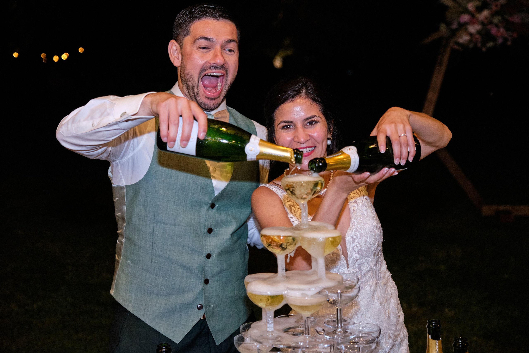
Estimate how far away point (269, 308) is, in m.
1.895
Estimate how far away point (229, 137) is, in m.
1.875
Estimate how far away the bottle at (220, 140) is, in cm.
191.9
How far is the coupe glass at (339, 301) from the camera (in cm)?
194.4
